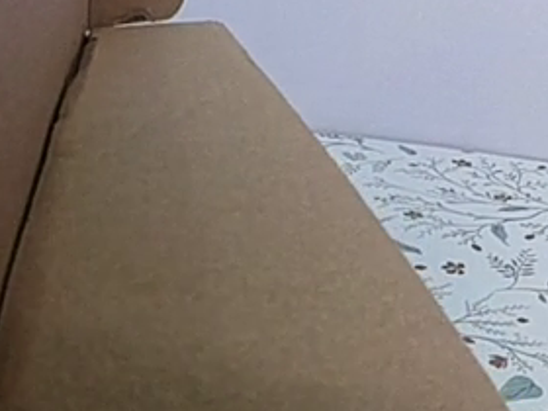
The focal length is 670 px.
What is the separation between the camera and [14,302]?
8.5 centimetres

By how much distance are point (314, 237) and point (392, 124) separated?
0.577 m

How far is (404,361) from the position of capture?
7.7cm

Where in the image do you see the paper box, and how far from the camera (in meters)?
(184,408), 0.068 meters

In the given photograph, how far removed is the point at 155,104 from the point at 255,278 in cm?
8.5

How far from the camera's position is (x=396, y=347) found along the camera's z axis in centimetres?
7.9

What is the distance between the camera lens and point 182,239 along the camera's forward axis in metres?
0.102

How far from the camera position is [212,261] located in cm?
9.6

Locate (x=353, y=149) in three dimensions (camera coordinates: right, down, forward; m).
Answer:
(0.076, -0.054, 0.642)

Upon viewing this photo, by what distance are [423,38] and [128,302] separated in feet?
1.912

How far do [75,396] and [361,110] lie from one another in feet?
2.036

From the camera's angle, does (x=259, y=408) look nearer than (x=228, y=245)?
Yes

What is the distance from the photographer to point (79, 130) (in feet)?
0.487

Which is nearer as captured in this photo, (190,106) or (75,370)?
(75,370)

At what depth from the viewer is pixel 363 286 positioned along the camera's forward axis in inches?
3.60

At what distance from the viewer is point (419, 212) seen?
0.518m

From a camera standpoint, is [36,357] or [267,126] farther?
[267,126]

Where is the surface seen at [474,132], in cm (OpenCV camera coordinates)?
(19.7, -7.5, 63.9)
